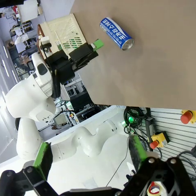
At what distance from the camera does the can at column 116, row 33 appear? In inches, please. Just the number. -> 16.9
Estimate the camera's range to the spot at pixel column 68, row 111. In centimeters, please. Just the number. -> 334.7
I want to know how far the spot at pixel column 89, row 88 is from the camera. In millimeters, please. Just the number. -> 1032
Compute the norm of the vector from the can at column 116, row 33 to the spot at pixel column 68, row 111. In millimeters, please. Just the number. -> 3055
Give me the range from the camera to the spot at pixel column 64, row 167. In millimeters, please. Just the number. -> 1621
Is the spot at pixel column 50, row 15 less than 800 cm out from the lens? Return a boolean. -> true
